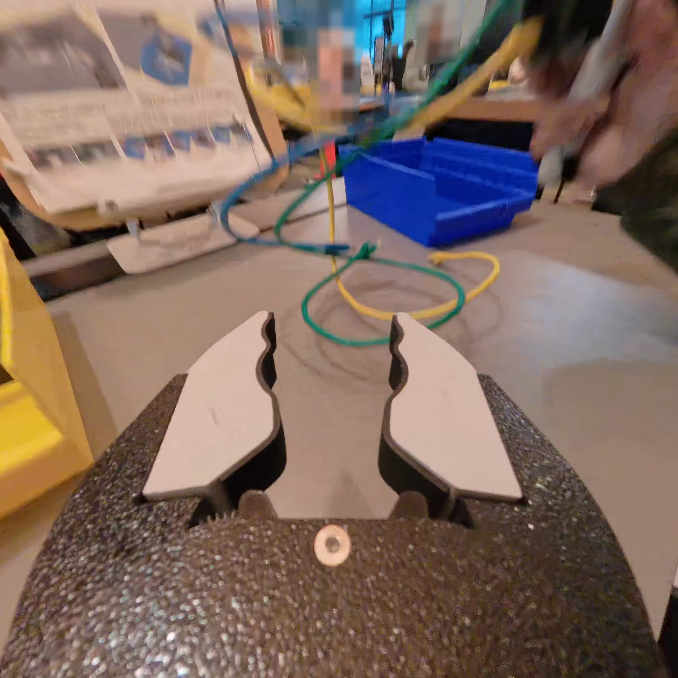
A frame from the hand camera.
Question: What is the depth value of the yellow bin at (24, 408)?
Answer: Roughly 10.0 in.

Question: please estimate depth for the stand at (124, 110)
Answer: Roughly 14.0 in.

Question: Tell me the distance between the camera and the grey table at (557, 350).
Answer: Roughly 11.6 in.

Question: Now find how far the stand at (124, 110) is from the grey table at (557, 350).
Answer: Roughly 21.8 in.

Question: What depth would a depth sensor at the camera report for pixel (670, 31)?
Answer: Roughly 7.5 in.

